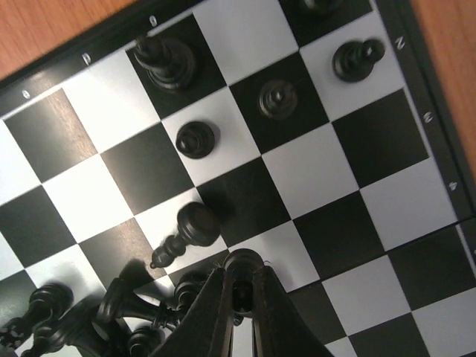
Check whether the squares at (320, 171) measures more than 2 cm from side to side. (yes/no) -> yes
